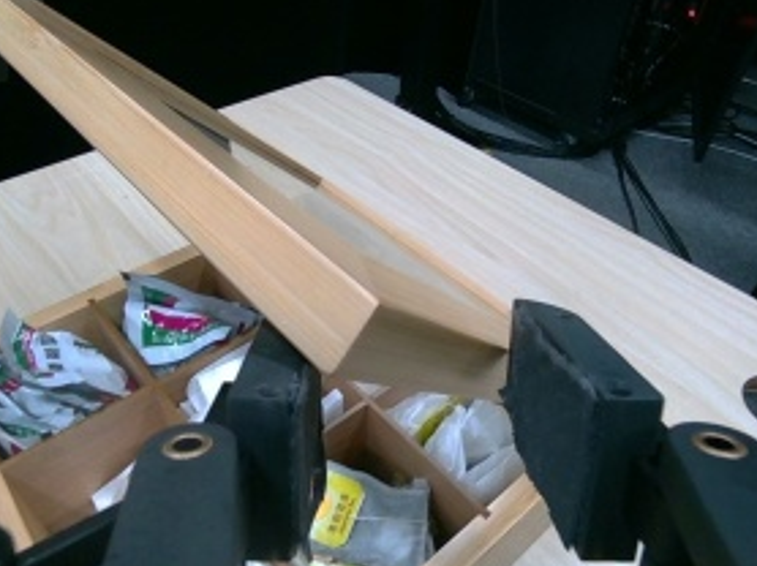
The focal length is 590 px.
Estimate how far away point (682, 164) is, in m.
1.766
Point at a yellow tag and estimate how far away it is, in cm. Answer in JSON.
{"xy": [330, 531], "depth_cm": 23.7}
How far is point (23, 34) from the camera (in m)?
0.153
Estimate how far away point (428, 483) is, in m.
0.249
